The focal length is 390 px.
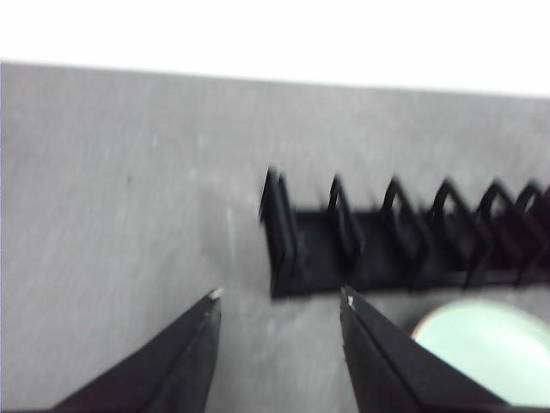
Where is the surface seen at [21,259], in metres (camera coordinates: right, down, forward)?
(-0.256, 0.051, 0.385)

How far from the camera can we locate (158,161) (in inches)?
20.61

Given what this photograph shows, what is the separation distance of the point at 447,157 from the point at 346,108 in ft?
0.634

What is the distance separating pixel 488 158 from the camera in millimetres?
676

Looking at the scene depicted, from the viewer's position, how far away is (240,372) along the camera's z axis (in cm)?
34.7

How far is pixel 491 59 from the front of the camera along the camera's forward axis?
80.5 cm

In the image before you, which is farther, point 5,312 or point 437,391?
point 5,312

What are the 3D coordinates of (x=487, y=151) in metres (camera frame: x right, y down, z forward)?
(0.363, -0.099, 0.691)

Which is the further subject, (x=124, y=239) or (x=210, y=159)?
(x=210, y=159)

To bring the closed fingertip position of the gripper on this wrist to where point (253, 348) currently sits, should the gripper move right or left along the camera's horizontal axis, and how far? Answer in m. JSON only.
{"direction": "left", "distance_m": 0.027}

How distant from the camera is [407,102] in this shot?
0.765m

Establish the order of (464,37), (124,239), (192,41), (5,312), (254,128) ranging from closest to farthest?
(5,312), (124,239), (254,128), (192,41), (464,37)

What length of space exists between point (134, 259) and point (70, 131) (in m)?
0.242

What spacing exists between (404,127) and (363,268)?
364 millimetres

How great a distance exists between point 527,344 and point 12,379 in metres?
0.474

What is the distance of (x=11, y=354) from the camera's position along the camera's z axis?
0.323m

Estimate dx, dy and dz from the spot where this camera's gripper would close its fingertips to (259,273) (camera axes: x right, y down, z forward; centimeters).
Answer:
(-2.5, 4.2, 30.2)

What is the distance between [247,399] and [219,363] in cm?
4.0

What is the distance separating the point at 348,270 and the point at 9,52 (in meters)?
0.626

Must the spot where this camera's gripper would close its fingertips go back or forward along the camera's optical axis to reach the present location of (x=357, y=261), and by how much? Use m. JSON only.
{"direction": "forward", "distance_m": 0.272}

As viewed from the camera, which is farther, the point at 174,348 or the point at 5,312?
the point at 5,312

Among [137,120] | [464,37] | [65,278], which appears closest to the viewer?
[65,278]

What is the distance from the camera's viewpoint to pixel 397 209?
49.3 centimetres

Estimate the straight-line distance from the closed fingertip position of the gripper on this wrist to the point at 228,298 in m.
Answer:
0.286

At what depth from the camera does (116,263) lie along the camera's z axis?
1.317ft

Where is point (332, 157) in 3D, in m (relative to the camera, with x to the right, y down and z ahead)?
(0.078, -0.076, 0.600)

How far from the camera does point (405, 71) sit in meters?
0.787
